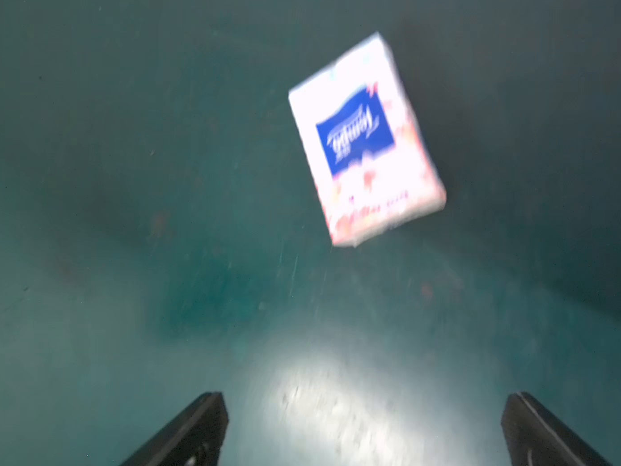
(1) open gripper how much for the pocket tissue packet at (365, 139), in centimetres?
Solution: 5.2
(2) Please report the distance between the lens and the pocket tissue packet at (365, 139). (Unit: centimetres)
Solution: 13.5
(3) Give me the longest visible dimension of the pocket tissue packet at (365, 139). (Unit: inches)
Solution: 3.1
